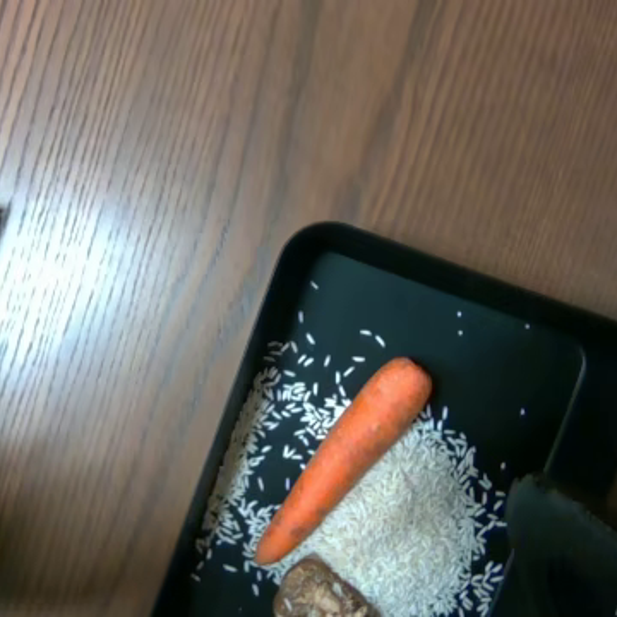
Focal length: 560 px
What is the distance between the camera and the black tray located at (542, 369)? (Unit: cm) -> 30 cm
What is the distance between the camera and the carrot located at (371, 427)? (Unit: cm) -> 28 cm
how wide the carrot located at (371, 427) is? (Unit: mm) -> 27 mm
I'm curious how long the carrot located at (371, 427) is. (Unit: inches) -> 5 in
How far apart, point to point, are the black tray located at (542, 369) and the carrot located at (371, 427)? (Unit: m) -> 0.10 m
